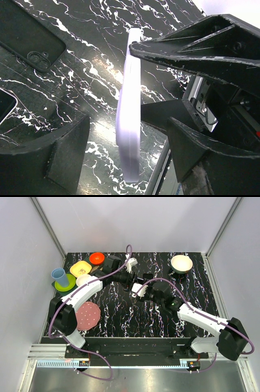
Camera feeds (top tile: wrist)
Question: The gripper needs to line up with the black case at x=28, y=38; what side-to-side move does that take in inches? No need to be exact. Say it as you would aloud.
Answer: Left by seven inches.

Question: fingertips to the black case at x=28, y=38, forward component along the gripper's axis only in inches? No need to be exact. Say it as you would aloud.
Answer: Seven inches.

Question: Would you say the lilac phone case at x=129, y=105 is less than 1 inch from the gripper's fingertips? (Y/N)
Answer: N.

